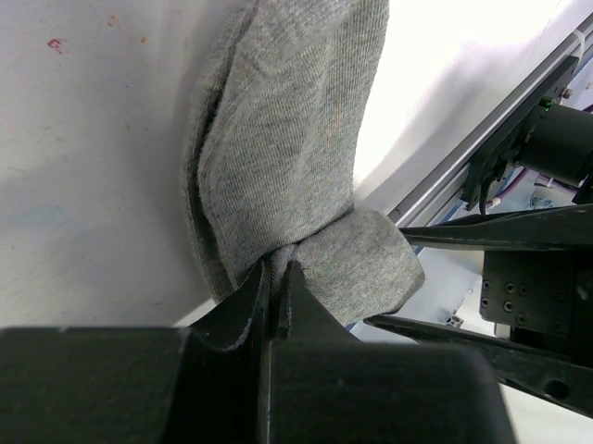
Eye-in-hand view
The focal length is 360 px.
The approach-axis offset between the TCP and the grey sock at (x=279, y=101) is 0.018 metres.
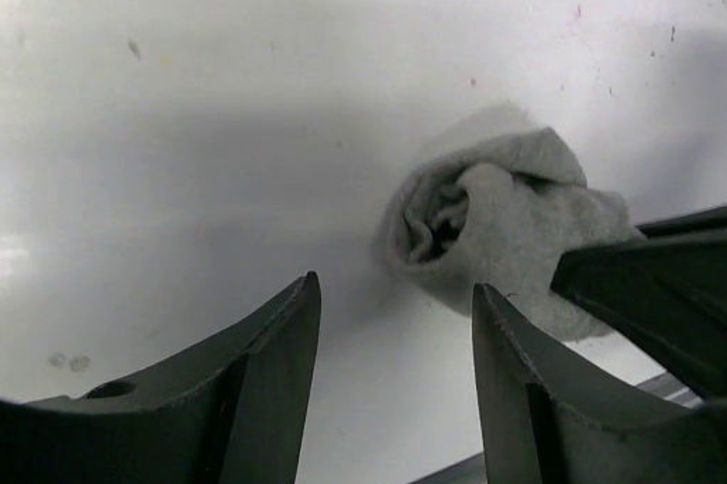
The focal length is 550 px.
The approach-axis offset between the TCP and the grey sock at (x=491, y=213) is 0.028 metres.
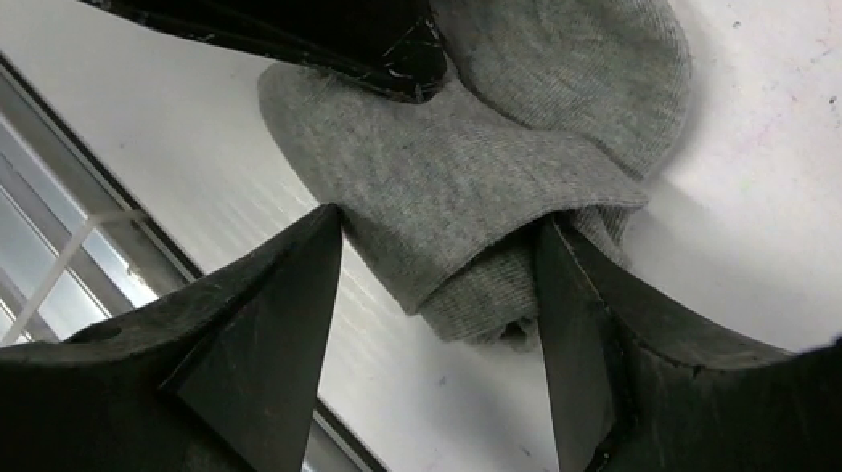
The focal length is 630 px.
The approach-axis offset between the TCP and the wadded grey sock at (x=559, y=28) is 0.044 metres.
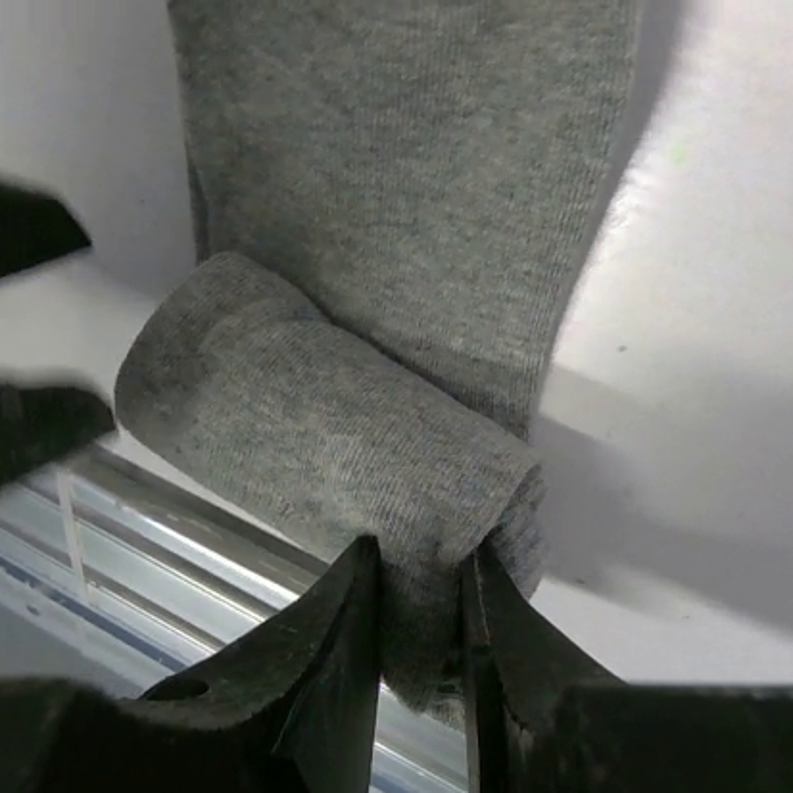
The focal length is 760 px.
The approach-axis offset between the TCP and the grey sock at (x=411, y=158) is 0.041 metres.
